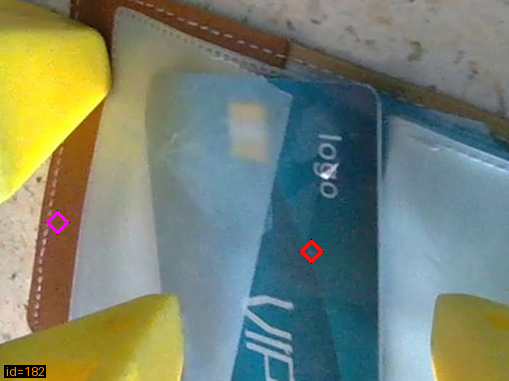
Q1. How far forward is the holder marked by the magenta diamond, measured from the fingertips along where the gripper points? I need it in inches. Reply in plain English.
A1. It's 2.2 in.

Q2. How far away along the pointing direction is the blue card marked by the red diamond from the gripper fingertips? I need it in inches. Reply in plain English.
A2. Estimated 0.8 in.

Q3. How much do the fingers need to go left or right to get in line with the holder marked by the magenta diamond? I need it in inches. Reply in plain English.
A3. It's 2.6 in left.

